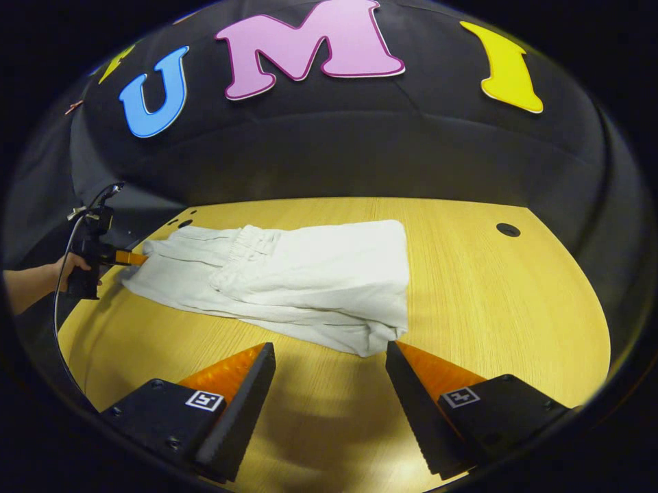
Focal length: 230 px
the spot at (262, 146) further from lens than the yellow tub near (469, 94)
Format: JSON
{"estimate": null}
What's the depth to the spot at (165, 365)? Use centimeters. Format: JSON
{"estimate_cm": 17.9}
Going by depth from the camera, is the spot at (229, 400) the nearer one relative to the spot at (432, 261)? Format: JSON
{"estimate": true}
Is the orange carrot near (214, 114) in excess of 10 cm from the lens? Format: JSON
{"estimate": null}
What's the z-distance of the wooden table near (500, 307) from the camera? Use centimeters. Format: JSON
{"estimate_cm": 19.5}
